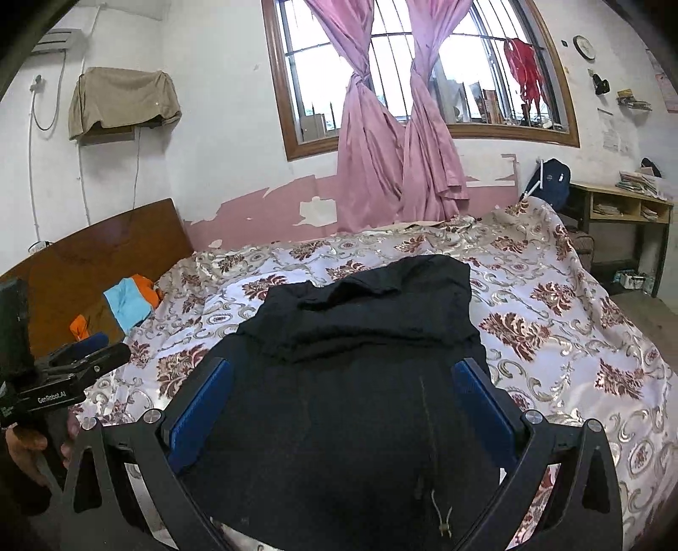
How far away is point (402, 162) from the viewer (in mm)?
1227

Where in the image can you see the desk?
(619, 199)

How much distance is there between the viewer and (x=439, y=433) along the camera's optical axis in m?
0.227

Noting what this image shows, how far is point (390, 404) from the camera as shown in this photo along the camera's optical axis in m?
0.280

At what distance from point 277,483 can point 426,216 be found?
129.2 centimetres

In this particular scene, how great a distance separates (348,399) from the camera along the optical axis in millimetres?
301

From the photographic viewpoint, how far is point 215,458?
228 mm

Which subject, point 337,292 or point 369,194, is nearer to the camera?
point 337,292

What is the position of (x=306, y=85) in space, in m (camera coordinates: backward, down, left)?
(-1.214, -1.206, 0.193)

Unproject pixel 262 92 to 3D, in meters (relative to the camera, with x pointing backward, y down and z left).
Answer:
(-1.218, -1.188, 0.464)

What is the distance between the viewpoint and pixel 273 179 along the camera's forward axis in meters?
1.422

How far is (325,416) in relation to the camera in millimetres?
280

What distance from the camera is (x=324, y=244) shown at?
1.119 m

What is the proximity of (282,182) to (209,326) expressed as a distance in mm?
1094

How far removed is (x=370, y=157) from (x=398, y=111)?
0.346m

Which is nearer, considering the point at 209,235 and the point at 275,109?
the point at 275,109

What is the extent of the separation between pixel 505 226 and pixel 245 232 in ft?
4.918
